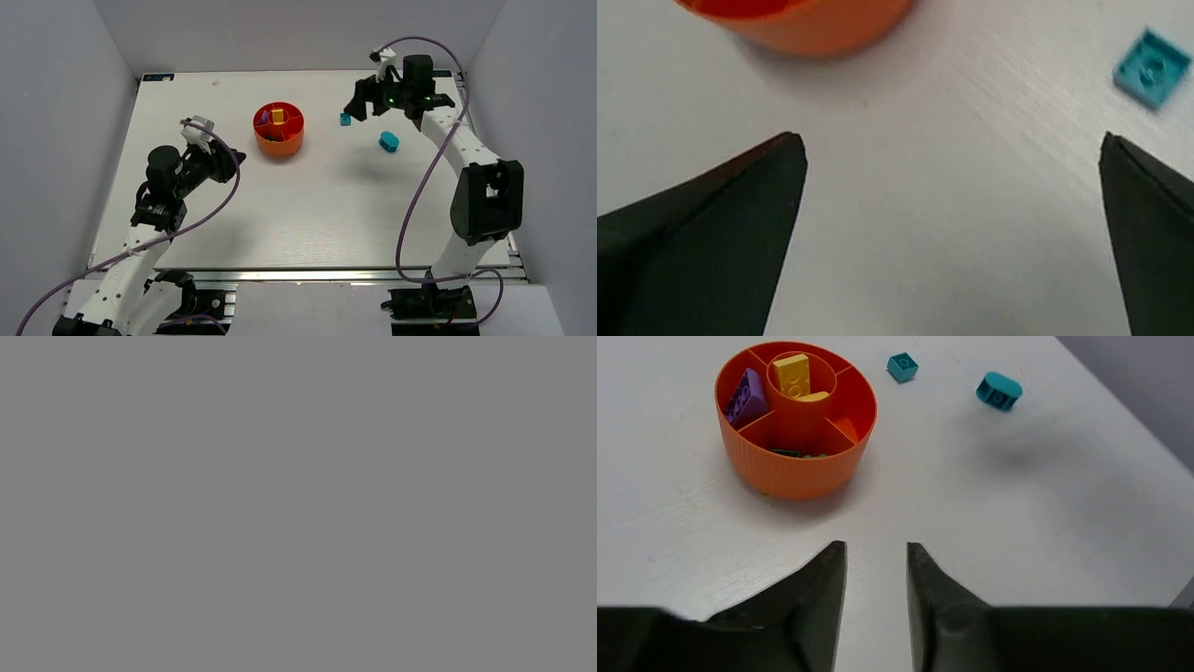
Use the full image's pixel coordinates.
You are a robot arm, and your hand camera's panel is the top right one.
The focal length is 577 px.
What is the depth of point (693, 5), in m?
0.293
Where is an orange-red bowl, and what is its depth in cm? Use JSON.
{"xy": [822, 1], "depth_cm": 28.6}
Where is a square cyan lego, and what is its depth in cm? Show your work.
Location: (1152, 68)
Endpoints: (1126, 53), (1175, 87)
Size in the image = sqrt((1175 - 1126)^2 + (87 - 53)^2) = 60 px
Physical size ≈ 3.2 cm
Depth = focal length * physical size / size in the image = 577 * 3.2 / 60 = 30.8 cm
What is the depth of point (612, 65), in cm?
41.6
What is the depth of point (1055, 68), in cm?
34.7
